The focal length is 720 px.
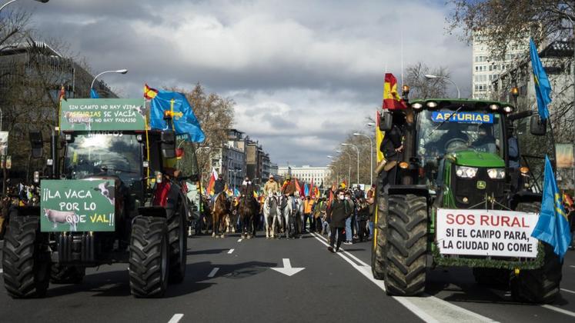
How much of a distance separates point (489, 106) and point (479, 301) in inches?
129

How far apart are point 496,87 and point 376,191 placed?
74.8ft

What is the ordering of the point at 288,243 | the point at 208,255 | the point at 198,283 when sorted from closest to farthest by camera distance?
the point at 198,283, the point at 208,255, the point at 288,243

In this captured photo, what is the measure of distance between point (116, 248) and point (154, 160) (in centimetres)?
193

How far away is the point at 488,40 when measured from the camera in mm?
30031

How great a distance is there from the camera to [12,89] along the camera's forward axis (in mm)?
45594

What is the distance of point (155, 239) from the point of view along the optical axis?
10.9 m

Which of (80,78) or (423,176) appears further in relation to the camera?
(80,78)

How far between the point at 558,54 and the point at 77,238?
27.0 meters

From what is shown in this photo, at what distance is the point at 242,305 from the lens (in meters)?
10.5

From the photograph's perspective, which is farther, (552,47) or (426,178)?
(552,47)

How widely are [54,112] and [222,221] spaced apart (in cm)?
1805

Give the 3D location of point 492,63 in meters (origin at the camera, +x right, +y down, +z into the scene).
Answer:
(8.76, -4.20, 30.98)

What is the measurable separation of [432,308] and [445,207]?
6.03ft

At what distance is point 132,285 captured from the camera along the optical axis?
1091 cm

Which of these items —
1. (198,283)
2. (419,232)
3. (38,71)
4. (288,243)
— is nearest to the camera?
(419,232)

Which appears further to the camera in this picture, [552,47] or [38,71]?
[38,71]

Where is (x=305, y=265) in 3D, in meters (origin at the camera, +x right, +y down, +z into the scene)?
(0.45, 2.53, 17.59)

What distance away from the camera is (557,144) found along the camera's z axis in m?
30.7

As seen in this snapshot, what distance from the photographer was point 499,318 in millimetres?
9500

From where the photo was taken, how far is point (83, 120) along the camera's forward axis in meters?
12.7

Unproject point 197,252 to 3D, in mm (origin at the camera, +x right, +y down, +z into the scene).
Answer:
(-2806, 2842, 22562)

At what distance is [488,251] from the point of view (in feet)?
34.7
